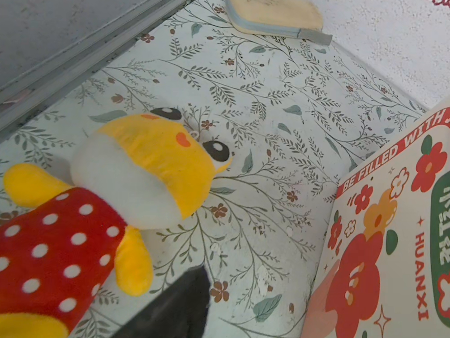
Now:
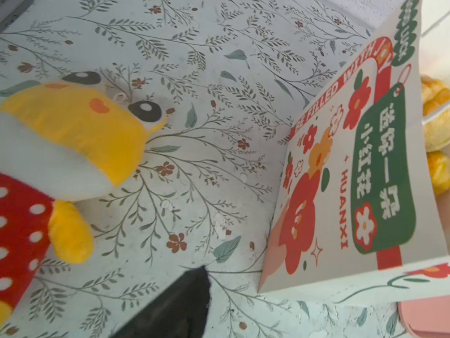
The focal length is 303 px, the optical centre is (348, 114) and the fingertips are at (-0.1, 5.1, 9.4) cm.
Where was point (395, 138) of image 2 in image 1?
out of view
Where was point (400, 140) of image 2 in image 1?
out of view
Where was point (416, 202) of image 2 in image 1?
out of view
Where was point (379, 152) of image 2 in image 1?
out of view
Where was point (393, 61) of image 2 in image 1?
out of view
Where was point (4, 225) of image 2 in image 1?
[83, 243]
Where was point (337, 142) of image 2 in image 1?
[405, 204]
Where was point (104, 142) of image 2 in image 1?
[182, 174]
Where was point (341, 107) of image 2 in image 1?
[405, 170]
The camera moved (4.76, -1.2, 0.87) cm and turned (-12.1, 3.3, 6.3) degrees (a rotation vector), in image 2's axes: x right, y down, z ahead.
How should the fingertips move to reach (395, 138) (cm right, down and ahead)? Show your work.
Match in image 1: out of view, so can't triangulate
Estimated depth ≈ 18.2 cm
Right of the camera = (x - centre x) × depth / focal length = (395 - 348) × 18.2 / 303 = 2.8 cm
Down from the camera = (y - centre y) × depth / focal length = (138 - 114) × 18.2 / 303 = 1.4 cm
From the fingertips = (right, down, depth) - fingertips = (2.8, 1.4, 18.2) - (-0.1, 5.1, 9.4) = (2.9, -3.7, 8.8) cm
Between the fingers? no
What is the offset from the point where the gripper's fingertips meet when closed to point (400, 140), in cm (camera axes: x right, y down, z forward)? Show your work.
Match in image 1: out of view, so can't triangulate
Estimated depth ≈ 17.7 cm
Right of the camera = (x - centre x) × depth / focal length = (400 - 348) × 17.7 / 303 = 3.0 cm
Down from the camera = (y - centre y) × depth / focal length = (140 - 114) × 17.7 / 303 = 1.5 cm
From the fingertips = (right, down, depth) - fingertips = (3.0, 1.5, 17.7) - (-0.1, 5.1, 9.4) = (3.1, -3.6, 8.3) cm
Between the fingers? no
